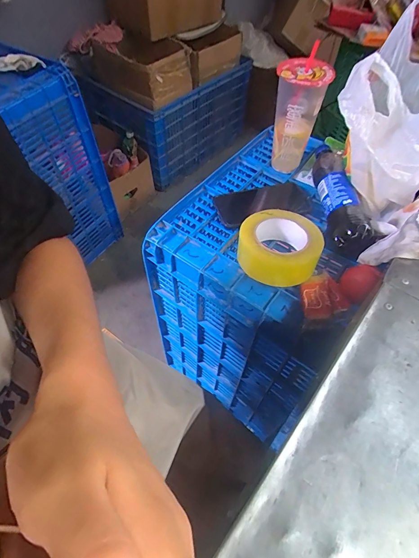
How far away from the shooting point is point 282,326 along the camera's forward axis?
1.515 ft

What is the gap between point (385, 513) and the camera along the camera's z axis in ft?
0.793

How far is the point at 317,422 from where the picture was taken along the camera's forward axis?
0.280m

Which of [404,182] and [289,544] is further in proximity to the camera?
[404,182]

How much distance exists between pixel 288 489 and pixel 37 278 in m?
0.263

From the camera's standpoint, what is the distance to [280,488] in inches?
9.88

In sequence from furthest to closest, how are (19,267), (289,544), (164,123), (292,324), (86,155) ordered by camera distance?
(164,123)
(86,155)
(292,324)
(19,267)
(289,544)

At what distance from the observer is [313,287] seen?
1.551 feet

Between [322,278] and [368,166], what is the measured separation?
0.611ft

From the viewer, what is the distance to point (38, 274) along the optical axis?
0.275m

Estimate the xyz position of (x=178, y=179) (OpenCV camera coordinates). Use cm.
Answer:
(-16.1, -52.4, 170.4)

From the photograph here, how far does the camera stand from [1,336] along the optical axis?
0.255 metres

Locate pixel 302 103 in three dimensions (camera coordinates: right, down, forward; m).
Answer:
(0.170, -0.320, 0.592)

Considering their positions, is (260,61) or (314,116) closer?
(314,116)

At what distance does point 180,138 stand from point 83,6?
62.1cm

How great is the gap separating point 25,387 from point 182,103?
1.447m

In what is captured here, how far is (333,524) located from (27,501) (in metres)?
0.226

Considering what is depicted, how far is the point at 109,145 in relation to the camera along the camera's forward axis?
1655 millimetres

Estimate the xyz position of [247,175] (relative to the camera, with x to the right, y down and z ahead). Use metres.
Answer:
(0.079, -0.214, 0.672)

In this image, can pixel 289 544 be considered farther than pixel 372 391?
No

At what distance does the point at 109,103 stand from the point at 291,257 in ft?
4.606

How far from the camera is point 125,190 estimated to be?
4.809 ft

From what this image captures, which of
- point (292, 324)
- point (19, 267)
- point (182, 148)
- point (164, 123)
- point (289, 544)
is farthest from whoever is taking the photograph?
point (182, 148)
